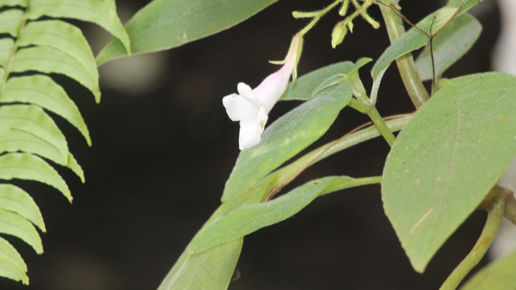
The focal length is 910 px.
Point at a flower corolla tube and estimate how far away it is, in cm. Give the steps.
Location: (260, 100)
Opposite edges: (239, 148), (300, 38)
Size in pixels = √((300 − 239)² + (148 − 38)²) = 126 px
Real size ≈ 2.8 cm
Depth = focal length × real size ÷ size in pixels = 910 × 2.8 ÷ 126 = 20.2 cm
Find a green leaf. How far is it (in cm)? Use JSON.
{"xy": [201, 10], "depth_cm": 24.4}
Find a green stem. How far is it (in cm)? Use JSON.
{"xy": [473, 253], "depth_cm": 20.0}
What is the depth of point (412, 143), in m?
0.18
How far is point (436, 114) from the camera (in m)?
0.18
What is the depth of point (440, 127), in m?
0.18
